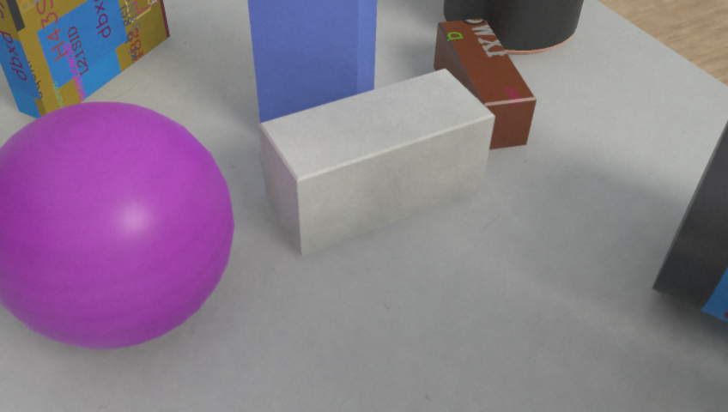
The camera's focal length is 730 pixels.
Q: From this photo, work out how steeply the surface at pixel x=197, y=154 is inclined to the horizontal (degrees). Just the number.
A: 51
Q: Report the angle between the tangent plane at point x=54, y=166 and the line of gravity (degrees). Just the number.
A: 67
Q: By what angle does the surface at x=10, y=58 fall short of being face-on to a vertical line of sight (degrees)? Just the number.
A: 90
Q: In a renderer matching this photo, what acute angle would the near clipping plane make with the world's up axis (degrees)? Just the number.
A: 45
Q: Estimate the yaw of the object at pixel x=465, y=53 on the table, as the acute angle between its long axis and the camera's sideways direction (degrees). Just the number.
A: 78
